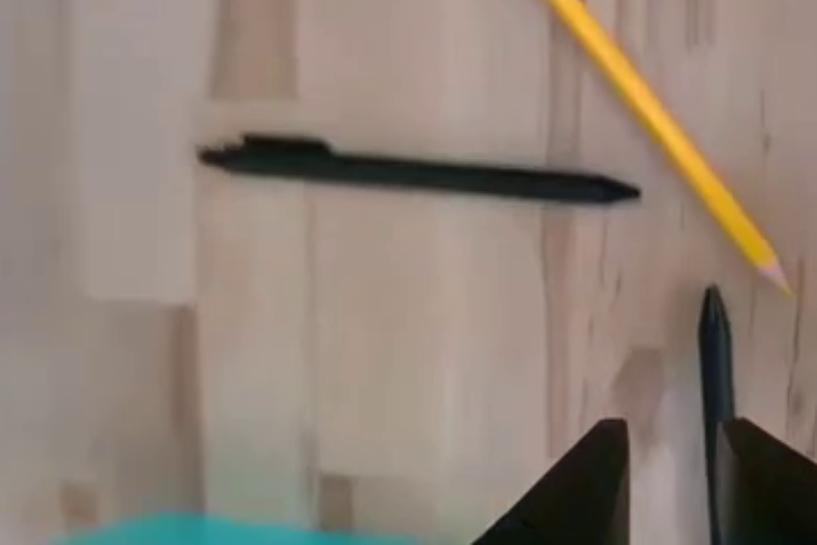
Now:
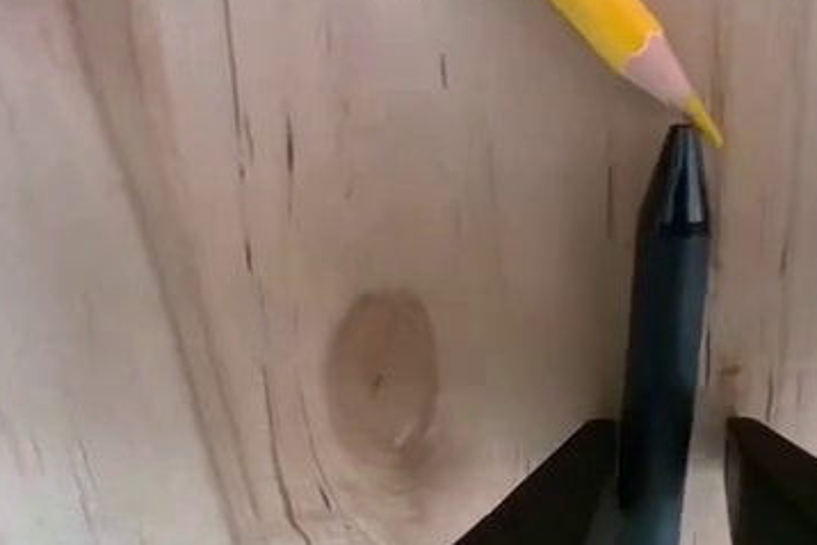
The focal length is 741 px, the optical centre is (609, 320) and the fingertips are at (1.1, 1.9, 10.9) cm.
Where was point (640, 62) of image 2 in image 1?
[768, 270]
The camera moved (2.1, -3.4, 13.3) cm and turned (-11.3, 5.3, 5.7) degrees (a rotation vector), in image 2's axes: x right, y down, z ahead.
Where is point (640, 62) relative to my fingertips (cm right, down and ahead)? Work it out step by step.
Same point in image 1: (768, 270)
Lens distortion: too large to triangulate
Depth by eye ≈ 9.1 cm
Right of the camera = (x - centre x) * depth / focal length = (640 - 609) * 9.1 / 741 = 0.4 cm
Down from the camera = (y - centre y) * depth / focal length = (62 - 320) * 9.1 / 741 = -3.2 cm
Offset = (right, down, depth) - fingertips = (0.4, -3.2, 9.1) - (1.1, 1.9, 10.9) = (-0.7, -5.1, -1.8) cm
Between the fingers? no
